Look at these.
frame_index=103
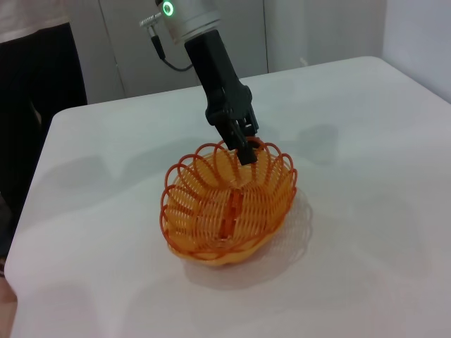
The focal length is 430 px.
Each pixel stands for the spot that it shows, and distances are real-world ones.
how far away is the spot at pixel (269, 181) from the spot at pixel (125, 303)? 7.7 in
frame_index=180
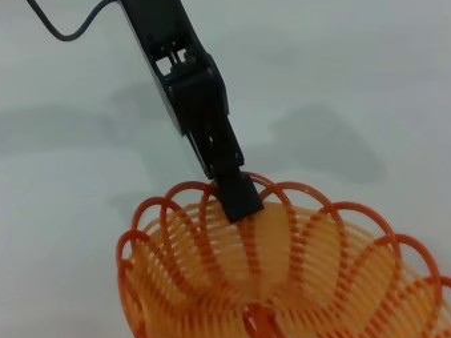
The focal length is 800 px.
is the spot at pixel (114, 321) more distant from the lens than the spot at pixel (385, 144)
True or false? false
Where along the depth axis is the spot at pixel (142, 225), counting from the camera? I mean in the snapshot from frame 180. 18.7 in
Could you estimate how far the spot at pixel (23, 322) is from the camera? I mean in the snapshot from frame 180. 16.5 in
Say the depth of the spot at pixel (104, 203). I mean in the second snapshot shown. 19.9 in
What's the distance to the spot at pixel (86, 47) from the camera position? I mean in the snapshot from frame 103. 65.3 in
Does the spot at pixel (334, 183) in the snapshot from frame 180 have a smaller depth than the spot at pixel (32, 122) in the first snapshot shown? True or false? true
